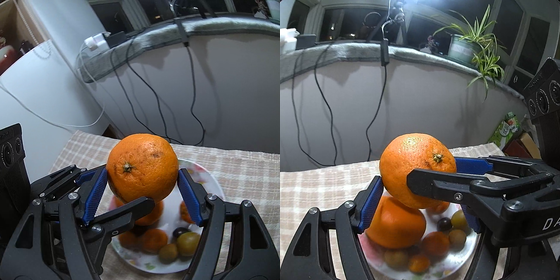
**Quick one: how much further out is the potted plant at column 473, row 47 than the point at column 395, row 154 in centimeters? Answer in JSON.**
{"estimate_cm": 26.1}

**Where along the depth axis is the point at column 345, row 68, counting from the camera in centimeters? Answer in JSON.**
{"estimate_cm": 24.4}

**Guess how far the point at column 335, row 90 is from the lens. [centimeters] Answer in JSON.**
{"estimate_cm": 26.8}

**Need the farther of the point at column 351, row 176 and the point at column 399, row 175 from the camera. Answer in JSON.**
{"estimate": "point at column 351, row 176"}

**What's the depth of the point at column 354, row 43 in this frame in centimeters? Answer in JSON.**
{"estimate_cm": 21.7}

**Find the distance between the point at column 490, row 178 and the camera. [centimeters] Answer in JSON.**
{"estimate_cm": 27.8}

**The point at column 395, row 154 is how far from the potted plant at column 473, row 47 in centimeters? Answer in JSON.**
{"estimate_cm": 48.5}

